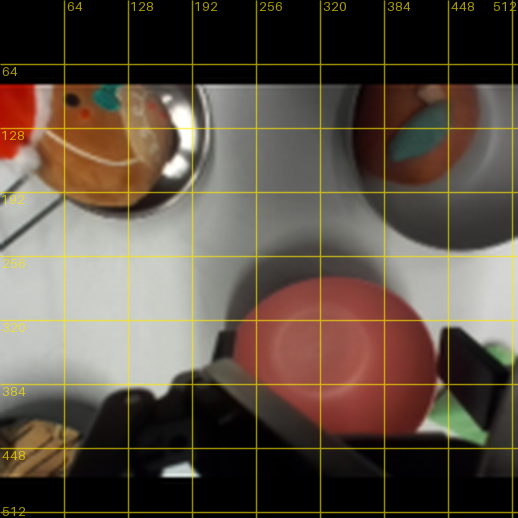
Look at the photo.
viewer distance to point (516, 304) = 34.9 centimeters
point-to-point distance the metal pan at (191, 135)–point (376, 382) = 27.2 centimeters
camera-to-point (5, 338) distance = 35.2 centimeters
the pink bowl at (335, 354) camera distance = 35.1 centimeters
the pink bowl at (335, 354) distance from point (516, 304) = 17.6 centimeters
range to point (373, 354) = 34.9 centimeters
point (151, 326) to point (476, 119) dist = 32.2 centimeters
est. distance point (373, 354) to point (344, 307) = 5.4 centimeters
